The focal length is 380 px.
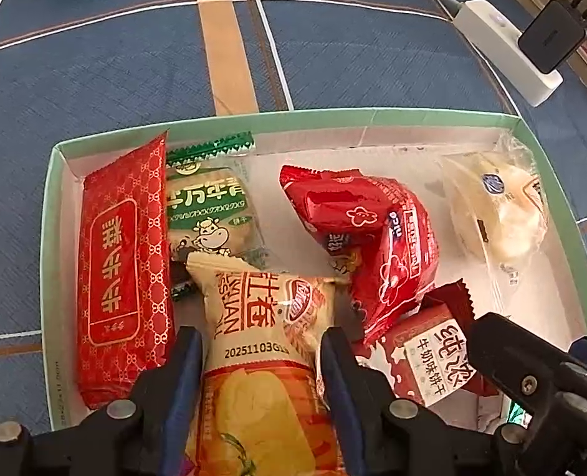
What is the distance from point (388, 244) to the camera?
0.144 m

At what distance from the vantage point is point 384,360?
0.148 m

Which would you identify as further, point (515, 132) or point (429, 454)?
point (515, 132)

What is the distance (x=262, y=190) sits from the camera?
0.634 ft

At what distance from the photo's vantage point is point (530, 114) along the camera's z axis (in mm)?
277

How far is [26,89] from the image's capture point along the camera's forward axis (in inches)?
7.68

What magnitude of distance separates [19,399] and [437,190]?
0.254 m

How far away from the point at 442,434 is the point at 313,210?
0.339 feet

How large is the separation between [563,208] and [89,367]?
0.923ft

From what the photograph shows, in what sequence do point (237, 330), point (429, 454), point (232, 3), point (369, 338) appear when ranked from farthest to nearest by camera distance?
point (232, 3)
point (369, 338)
point (237, 330)
point (429, 454)

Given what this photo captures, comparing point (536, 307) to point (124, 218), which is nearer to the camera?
point (124, 218)

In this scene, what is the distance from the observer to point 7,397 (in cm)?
13.3

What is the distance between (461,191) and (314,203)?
6.8cm

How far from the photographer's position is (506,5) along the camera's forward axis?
37.7 centimetres

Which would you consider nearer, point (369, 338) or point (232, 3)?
point (369, 338)

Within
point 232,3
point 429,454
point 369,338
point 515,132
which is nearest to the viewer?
point 429,454

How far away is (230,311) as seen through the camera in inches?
4.76

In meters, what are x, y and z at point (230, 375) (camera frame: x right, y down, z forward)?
(-0.018, 0.040, 0.106)

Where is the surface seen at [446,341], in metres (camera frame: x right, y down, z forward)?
(0.068, 0.045, 0.155)

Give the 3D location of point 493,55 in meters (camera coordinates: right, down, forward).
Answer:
(0.190, -0.169, 0.293)

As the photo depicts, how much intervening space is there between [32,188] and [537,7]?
65.4 centimetres

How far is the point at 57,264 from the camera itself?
14.5cm

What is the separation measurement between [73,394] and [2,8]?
0.343 meters
